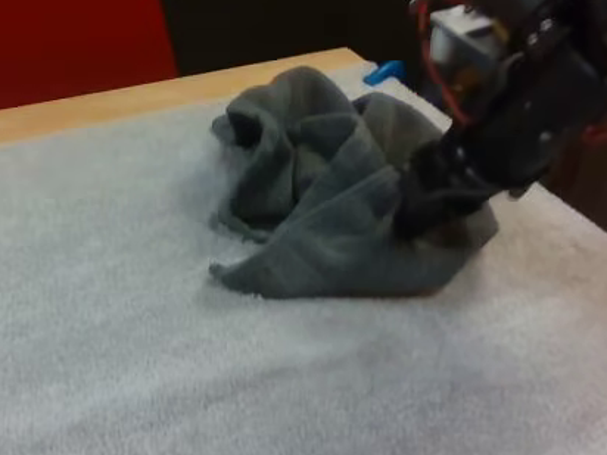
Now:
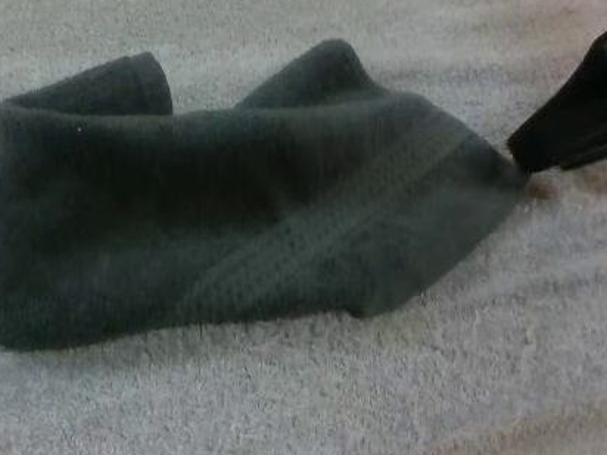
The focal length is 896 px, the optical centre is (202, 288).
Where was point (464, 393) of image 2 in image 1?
out of view
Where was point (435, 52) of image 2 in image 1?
[299, 345]
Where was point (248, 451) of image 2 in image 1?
out of view
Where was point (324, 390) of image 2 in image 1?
out of view
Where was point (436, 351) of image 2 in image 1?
out of view
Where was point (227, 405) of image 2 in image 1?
out of view
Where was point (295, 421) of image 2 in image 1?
out of view
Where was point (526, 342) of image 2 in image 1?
out of view
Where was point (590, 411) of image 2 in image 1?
out of view
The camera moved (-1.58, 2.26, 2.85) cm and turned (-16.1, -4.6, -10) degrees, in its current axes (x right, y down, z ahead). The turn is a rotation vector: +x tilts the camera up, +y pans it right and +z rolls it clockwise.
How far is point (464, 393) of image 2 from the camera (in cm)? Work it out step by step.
In image 1: out of view, so can't triangulate
Depth by eye ~ 33.5 cm
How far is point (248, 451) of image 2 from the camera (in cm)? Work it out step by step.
In image 1: out of view, so can't triangulate
Depth by eye ~ 30.4 cm
